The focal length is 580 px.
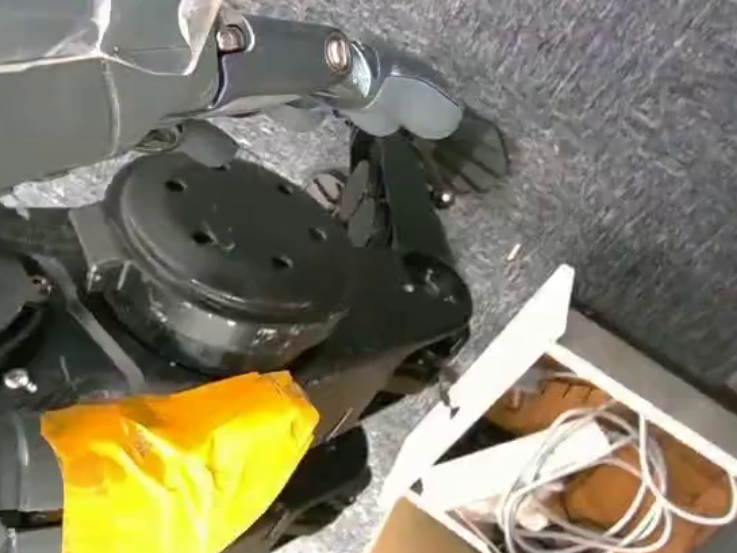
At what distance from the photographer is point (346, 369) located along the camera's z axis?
278 millimetres

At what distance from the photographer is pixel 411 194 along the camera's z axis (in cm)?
46.3

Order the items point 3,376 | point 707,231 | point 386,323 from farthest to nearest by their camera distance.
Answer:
point 707,231 → point 386,323 → point 3,376

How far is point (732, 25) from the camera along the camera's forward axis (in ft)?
1.852

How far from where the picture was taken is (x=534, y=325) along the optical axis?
69.0cm

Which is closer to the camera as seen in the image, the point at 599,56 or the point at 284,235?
the point at 284,235

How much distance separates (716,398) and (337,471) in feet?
1.619

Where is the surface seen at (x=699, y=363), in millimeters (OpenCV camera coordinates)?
(376, 99, 704)

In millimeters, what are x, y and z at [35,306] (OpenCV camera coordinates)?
(-121, 11, 199)

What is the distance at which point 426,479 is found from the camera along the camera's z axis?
0.763 m

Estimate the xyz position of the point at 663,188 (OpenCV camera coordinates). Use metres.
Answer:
(0.307, -0.093, 0.642)

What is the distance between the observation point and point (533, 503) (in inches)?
28.96

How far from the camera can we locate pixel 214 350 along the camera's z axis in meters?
0.215

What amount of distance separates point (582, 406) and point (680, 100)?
0.360 meters

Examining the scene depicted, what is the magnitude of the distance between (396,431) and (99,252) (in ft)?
2.551

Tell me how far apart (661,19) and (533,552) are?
0.636 m

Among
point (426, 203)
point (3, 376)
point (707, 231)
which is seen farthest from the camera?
point (707, 231)

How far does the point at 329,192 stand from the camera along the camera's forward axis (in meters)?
0.779

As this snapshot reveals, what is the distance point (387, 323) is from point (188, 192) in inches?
5.25

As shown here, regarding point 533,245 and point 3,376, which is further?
point 533,245

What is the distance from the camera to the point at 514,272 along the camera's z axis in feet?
2.427

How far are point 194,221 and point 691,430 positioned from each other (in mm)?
576

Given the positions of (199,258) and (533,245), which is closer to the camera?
(199,258)
